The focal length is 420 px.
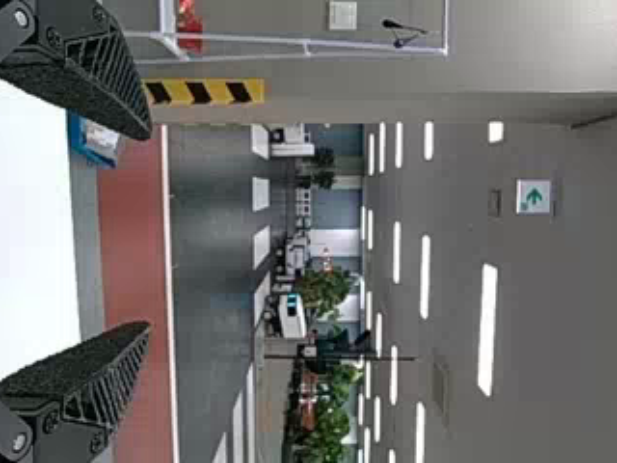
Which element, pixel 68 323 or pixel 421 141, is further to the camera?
pixel 421 141

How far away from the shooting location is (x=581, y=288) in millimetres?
2588

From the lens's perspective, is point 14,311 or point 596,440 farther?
point 596,440

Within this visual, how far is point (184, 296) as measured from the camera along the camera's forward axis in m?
3.386

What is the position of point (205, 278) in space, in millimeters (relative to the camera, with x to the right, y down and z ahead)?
(-984, 451, 4002)

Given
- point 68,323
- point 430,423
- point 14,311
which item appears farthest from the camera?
point 430,423

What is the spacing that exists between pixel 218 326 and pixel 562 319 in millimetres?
3186

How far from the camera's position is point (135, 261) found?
8.246 feet

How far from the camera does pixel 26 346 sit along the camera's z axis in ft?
1.214

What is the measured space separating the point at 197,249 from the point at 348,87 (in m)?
2.360

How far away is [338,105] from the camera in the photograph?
2.112m

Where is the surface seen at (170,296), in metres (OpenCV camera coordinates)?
(-1.003, 0.471, 3.047)

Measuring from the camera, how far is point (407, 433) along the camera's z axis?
7041 millimetres

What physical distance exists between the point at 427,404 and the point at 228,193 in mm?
4190

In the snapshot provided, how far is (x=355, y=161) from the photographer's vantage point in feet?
38.867

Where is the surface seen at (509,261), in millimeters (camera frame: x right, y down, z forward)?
(1731, 256, 3565)

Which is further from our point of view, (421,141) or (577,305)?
(421,141)

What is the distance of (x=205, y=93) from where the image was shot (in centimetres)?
195.3

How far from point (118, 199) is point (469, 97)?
188.7 cm

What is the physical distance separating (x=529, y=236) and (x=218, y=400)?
11.238 feet

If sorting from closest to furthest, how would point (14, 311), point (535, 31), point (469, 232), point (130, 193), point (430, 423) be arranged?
point (14, 311), point (535, 31), point (130, 193), point (469, 232), point (430, 423)

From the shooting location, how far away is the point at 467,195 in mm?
4655

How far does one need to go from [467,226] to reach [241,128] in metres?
3.247
